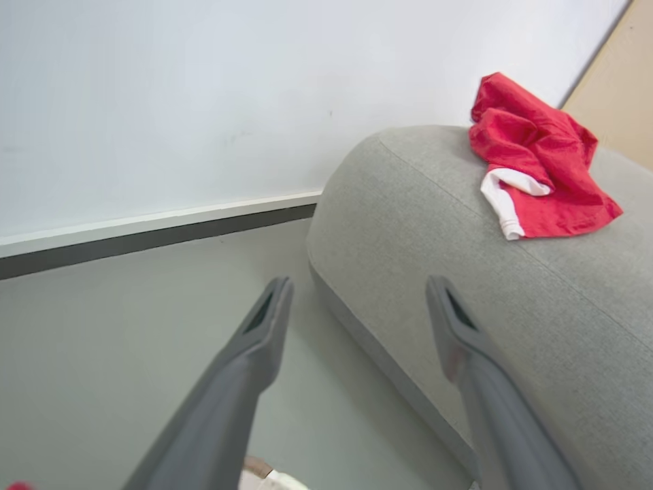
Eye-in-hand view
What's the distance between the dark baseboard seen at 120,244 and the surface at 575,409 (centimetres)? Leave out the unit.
65.7

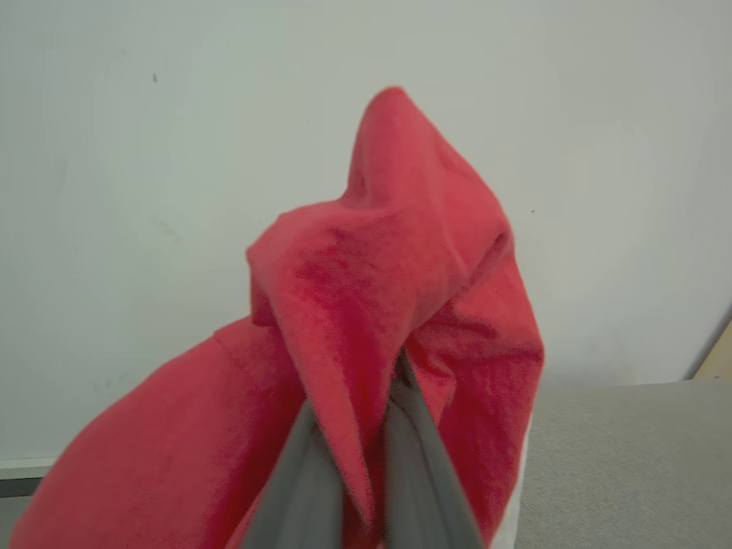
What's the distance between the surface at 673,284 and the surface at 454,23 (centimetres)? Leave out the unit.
62.9

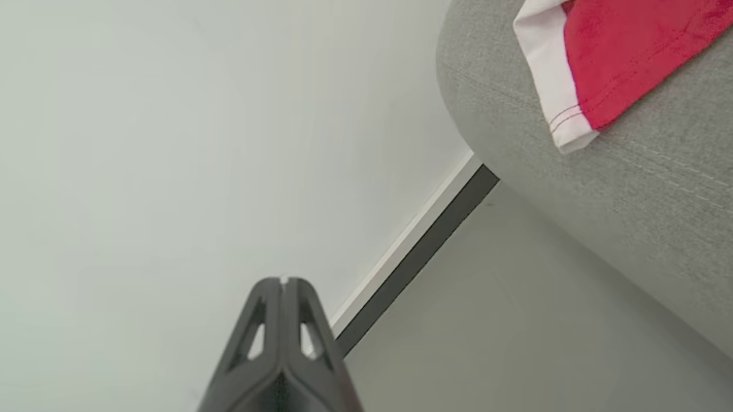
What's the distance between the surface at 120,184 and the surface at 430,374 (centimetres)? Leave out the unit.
50.0

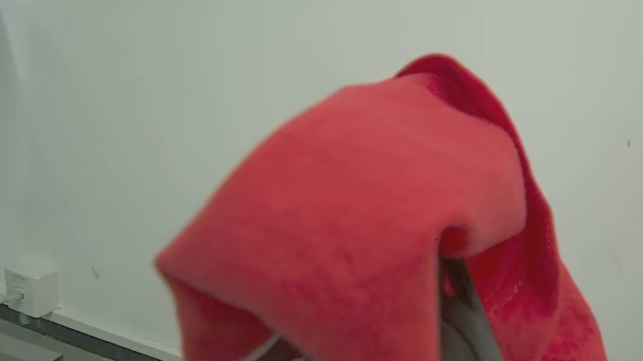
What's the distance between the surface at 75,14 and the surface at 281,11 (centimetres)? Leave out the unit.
38.7

